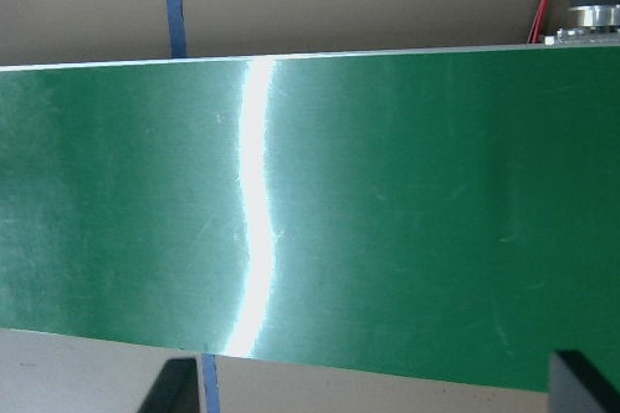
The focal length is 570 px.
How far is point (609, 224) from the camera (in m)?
0.23
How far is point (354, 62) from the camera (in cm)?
24.5
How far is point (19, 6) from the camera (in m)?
0.37
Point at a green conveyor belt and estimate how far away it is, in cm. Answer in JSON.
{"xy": [455, 215], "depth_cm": 24.5}
